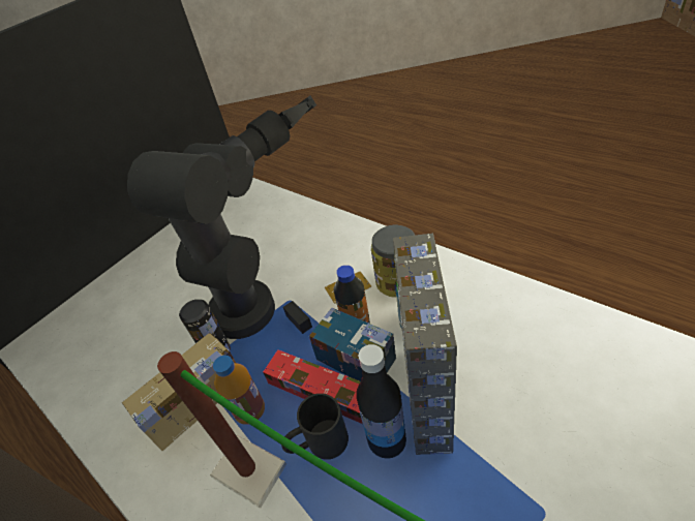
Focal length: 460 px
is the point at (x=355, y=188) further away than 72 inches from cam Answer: yes
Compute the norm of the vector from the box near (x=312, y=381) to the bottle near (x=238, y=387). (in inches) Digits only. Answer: 5.0
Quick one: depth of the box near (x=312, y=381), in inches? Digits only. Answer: 30.1
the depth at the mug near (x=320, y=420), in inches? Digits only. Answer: 29.4
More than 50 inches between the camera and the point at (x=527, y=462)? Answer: no
